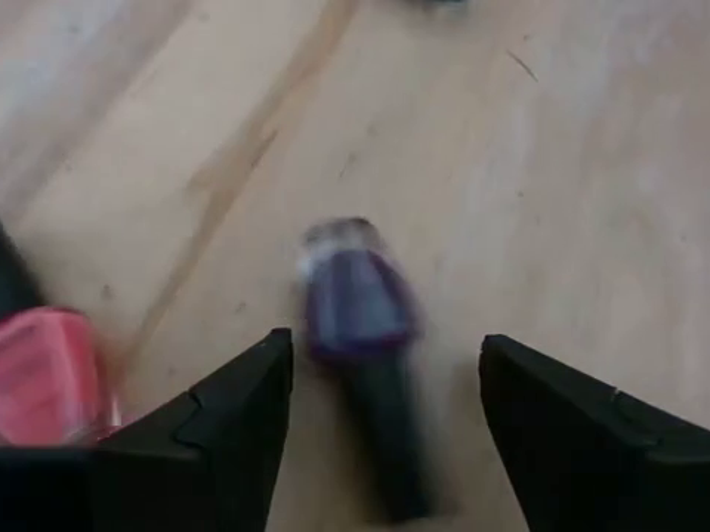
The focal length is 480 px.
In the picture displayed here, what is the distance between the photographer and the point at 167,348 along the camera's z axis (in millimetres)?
106

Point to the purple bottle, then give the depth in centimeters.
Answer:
[358,312], 9.6 centimeters

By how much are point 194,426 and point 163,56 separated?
121 millimetres

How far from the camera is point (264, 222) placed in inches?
4.73

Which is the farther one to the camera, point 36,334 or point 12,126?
point 12,126

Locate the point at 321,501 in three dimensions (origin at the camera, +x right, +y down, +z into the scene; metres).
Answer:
(-0.007, 0.047, 0.095)

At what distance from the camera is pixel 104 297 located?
0.11 meters

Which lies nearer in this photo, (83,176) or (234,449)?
(234,449)

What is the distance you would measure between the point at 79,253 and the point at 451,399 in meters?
0.10

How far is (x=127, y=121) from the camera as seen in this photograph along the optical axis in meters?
0.13

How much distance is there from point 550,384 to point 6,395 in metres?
0.10

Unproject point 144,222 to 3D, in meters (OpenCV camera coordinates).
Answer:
(-0.053, -0.011, 0.118)

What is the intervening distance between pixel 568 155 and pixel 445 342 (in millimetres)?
66

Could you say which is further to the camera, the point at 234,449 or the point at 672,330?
the point at 672,330

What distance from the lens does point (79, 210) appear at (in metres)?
0.12

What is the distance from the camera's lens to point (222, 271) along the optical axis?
0.11m

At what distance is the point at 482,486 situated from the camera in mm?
98

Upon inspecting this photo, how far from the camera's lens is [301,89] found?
13.9 centimetres
